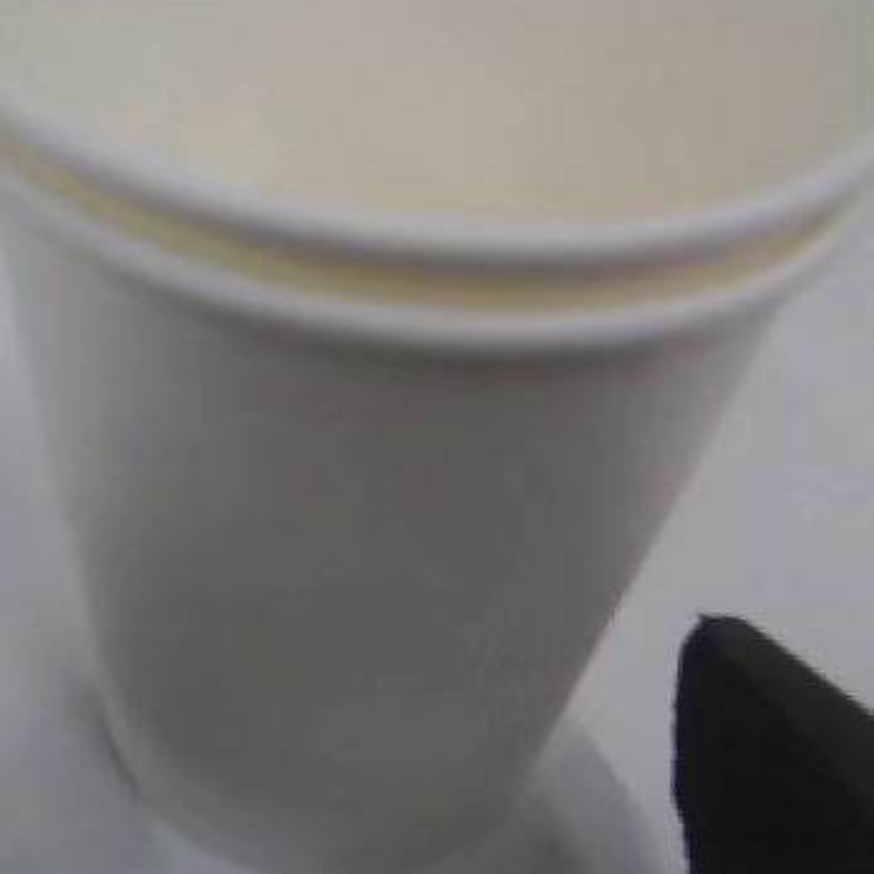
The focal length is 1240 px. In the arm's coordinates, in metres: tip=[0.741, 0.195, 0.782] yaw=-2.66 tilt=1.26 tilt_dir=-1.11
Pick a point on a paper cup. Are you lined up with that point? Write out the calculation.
Paper cup: at (389, 449)
Going straight down, the gripper lands at: (307, 831)
Offset right in the image ~ -0.001 m
Offset up in the image ~ -0.017 m (measured in the arm's xy plane; from this camera angle, the point appears above the landing spot)
Image right, in the arm's axes = (cos(yaw), sin(yaw)) = (cos(-2.66), sin(-2.66)) = (-0.886, -0.463)
Image up, in the arm's axes = (-sin(yaw), cos(yaw)) = (0.463, -0.886)
Move = offset right * image right + offset up * image up = -0.001 * (-0.886, -0.463) + (-0.017) * (0.463, -0.886) = (-0.007, 0.016) m
Goal = tip + move = (0.741, 0.195) + (-0.007, 0.016) = (0.734, 0.211) m
Distance to move = sqrt((-0.007)**2 + 0.016**2) = 0.017 m
Lined up (within 0.02 m)? 0.017 < 0.02, so yes
